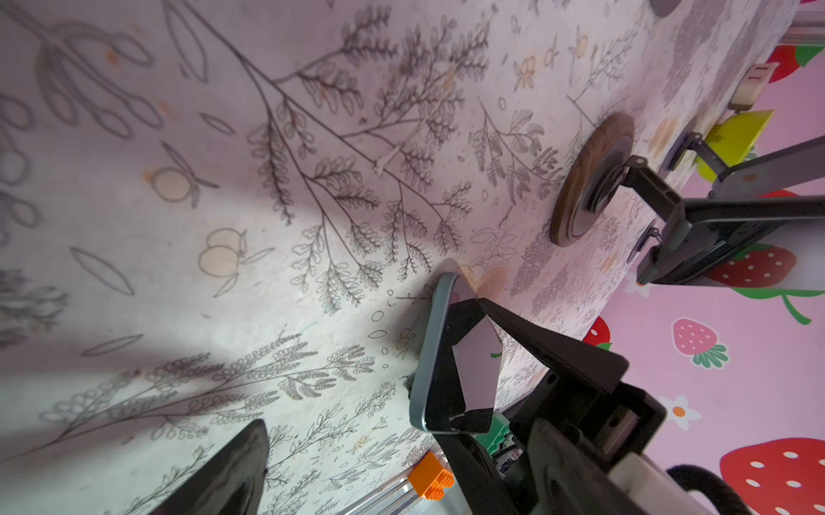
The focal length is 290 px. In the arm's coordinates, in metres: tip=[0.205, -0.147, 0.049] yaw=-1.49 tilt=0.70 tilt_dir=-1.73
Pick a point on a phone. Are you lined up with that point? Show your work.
Phone: pixel (459, 363)
Spot straight below the gripper: (332, 350)
Offset right in the image ≈ 0.056 m
Offset up in the image ≈ -0.029 m
Image right, in the arm's axes = (cos(yaw), sin(yaw)) = (cos(-1.49), sin(-1.49)) = (0.081, -0.997)
Image up, in the arm's axes = (-sin(yaw), cos(yaw)) = (0.997, 0.081)
Move = offset right × image right + offset up × image up = 0.056 × (0.081, -0.997) + (-0.029) × (0.997, 0.081) = (-0.024, -0.058) m
New position = tip + move = (0.205, -0.147) + (-0.024, -0.058) = (0.181, -0.205) m
Distance to move = √((-0.024)² + (-0.058)²) = 0.063 m
Lined up (within 0.02 m)? 0.063 ≥ 0.02, so no
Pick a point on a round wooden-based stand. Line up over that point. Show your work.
Round wooden-based stand: pixel (597, 172)
Spot straight below the gripper: (332, 350)
Offset right in the image ≈ 0.197 m
Offset up in the image ≈ 0.034 m
Image right, in the arm's axes = (cos(yaw), sin(yaw)) = (cos(-1.49), sin(-1.49)) = (0.081, -0.997)
Image up, in the arm's axes = (-sin(yaw), cos(yaw)) = (0.997, 0.081)
Move = offset right × image right + offset up × image up = 0.197 × (0.081, -0.997) + 0.034 × (0.997, 0.081) = (0.050, -0.194) m
New position = tip + move = (0.205, -0.147) + (0.050, -0.194) = (0.255, -0.341) m
Distance to move = √(0.050² + (-0.194)²) = 0.200 m
Lined up to begin with (within 0.02 m)? 0.200 ≥ 0.02, so no
